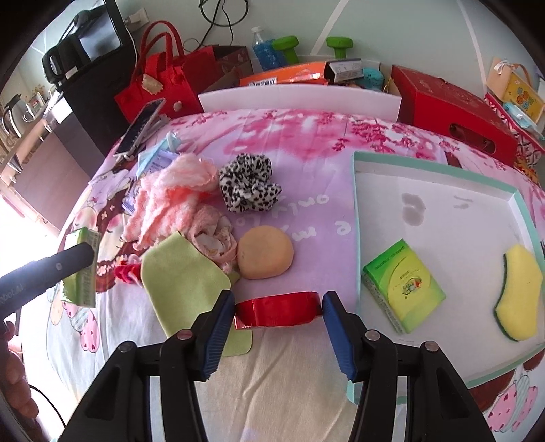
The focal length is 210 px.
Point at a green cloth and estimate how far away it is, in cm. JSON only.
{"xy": [184, 282], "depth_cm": 15.9}
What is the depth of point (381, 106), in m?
0.282
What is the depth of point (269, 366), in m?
0.144
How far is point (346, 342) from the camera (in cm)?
7.5
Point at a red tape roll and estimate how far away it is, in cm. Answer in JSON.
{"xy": [278, 311], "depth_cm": 11.0}
